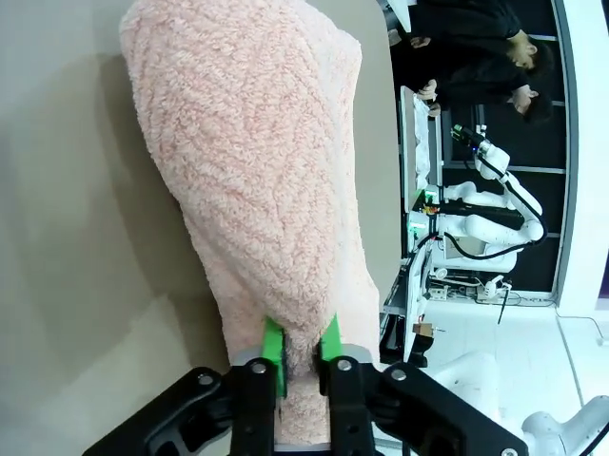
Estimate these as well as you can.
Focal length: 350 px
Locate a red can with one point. I'd need a view that shows the red can, and this one doesn't.
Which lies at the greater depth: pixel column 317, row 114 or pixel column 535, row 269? pixel column 535, row 269
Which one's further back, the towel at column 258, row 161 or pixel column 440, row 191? pixel column 440, row 191
